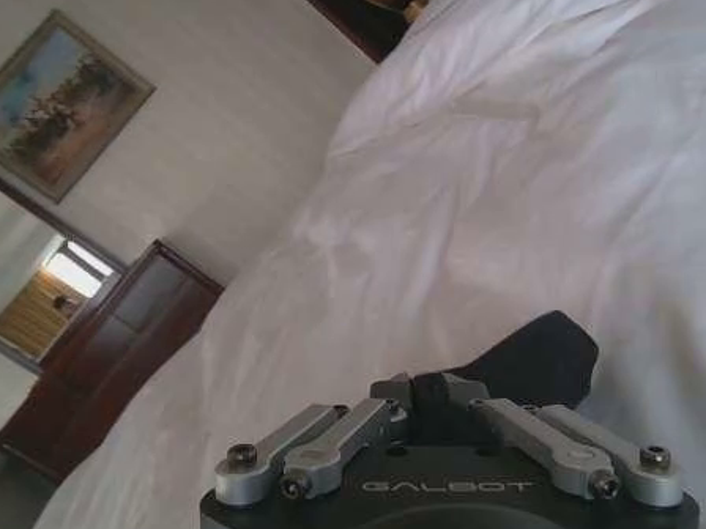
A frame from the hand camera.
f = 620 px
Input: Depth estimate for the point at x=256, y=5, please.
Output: Estimated at 346.2 centimeters.
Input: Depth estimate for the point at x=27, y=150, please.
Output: Estimated at 323.4 centimeters.
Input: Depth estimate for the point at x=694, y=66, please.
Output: Estimated at 32.0 centimeters.
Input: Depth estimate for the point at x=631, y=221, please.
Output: Estimated at 28.8 centimeters.
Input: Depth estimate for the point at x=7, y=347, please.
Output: Estimated at 321.3 centimeters.
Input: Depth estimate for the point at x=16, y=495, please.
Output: Estimated at 288.0 centimeters.
